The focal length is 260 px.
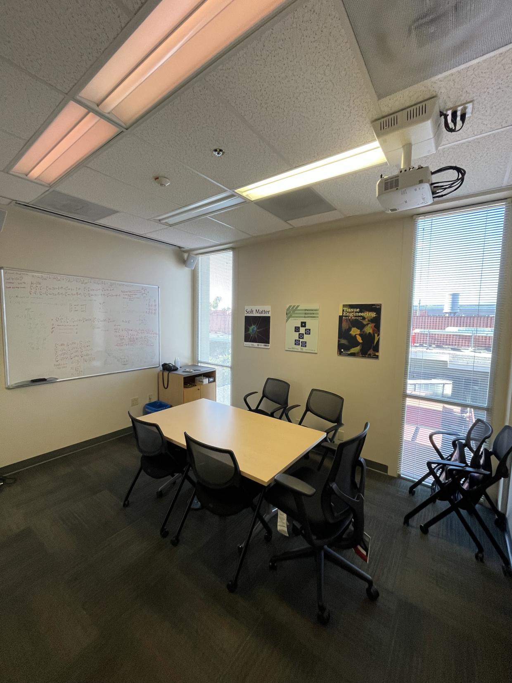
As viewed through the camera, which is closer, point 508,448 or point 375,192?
point 508,448

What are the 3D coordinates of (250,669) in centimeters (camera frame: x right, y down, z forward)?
(-3, 161, 128)

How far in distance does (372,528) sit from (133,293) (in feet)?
12.9

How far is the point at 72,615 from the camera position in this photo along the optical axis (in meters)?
1.50

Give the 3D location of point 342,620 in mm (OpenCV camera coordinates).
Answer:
(498, 1606, 1497)

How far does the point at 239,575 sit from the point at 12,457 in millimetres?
2813

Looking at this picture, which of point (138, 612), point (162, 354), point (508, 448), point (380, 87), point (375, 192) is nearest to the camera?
point (380, 87)

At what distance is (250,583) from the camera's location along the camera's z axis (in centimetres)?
170

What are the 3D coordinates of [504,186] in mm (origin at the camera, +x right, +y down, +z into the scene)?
(2045, -1278, 2143)

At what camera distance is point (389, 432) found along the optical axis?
2895 millimetres

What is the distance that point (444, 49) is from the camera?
1.04 metres

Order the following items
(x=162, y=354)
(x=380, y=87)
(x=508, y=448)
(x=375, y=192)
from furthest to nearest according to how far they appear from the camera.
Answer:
1. (x=162, y=354)
2. (x=375, y=192)
3. (x=508, y=448)
4. (x=380, y=87)

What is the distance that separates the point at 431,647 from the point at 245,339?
328 centimetres

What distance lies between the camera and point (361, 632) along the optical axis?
56.7 inches

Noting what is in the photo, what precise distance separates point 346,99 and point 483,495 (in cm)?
330

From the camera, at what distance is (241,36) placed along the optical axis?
3.28 ft

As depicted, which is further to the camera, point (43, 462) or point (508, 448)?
point (43, 462)

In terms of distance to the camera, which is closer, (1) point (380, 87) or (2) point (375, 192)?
(1) point (380, 87)

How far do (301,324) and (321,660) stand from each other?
2.81 m

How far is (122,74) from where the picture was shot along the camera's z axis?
47.8 inches

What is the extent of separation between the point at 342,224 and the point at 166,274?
9.05 ft

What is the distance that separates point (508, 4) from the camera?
0.88 metres

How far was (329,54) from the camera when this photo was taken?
3.47ft
